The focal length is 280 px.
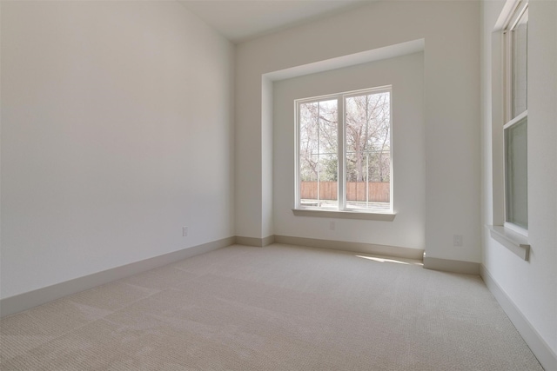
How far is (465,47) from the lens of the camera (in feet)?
9.63

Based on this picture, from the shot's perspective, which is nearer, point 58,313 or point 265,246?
point 58,313

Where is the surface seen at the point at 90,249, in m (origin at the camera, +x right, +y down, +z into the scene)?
(-1.70, 0.58, 2.50)

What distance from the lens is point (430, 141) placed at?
3072 mm

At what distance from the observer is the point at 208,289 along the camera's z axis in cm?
246

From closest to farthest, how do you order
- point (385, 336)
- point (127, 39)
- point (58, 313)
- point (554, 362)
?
1. point (554, 362)
2. point (385, 336)
3. point (58, 313)
4. point (127, 39)

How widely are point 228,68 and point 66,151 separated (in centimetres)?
269

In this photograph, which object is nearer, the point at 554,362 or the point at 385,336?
the point at 554,362

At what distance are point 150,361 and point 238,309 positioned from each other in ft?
2.35

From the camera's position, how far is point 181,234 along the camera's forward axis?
3.45 meters

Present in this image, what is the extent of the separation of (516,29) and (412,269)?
2384 millimetres

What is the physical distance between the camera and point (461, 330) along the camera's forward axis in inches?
70.0

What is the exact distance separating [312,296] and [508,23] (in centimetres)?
284

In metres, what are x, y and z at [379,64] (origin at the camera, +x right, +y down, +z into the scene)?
(1.35, -1.63, 3.71)

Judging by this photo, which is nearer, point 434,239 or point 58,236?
point 58,236

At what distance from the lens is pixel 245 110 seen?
171 inches

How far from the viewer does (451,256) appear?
2.98m

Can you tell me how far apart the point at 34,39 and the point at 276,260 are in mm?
3070

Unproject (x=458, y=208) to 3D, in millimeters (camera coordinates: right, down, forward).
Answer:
(1929, 252, 2963)

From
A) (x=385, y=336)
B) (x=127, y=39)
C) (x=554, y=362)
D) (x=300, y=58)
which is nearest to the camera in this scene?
(x=554, y=362)

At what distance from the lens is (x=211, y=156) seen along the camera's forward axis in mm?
3959

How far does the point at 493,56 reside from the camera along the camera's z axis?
248 cm

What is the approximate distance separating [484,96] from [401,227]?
1.72 metres
